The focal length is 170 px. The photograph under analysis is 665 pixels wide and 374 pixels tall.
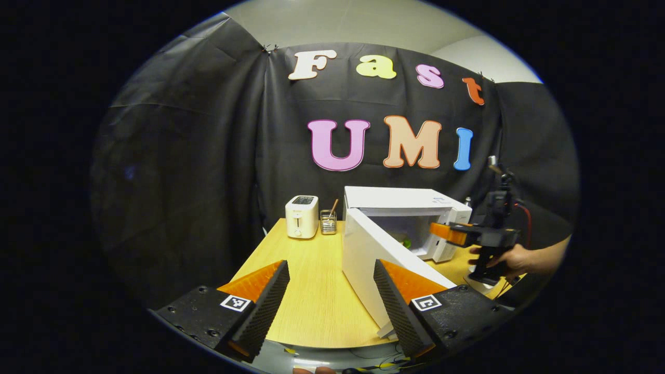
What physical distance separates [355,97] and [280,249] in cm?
87.5

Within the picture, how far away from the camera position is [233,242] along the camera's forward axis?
0.67m

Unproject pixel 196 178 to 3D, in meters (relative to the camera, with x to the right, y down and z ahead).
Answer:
(-0.511, -0.052, 0.471)

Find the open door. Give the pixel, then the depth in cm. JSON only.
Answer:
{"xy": [371, 258], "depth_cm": 26.4}

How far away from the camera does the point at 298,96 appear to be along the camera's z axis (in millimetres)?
743

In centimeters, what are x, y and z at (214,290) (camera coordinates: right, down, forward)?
(-7.3, 7.1, 6.5)

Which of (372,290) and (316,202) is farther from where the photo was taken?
(316,202)

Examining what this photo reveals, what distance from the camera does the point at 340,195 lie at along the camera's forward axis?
0.87m

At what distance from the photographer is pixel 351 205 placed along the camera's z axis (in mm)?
419

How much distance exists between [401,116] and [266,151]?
0.75 meters

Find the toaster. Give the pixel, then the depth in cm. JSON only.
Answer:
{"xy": [302, 216], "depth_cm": 61.5}

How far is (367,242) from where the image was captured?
0.904 ft

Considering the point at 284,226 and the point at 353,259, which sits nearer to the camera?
the point at 353,259

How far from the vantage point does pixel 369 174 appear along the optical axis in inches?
33.07

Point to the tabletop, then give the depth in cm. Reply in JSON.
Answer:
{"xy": [311, 291], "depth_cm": 36.1}

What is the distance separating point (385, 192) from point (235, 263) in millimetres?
802

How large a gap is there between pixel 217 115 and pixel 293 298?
801 mm

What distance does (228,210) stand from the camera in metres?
0.65

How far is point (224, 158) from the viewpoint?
0.60 m

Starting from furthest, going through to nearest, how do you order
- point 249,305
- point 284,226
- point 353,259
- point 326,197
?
point 326,197, point 284,226, point 353,259, point 249,305
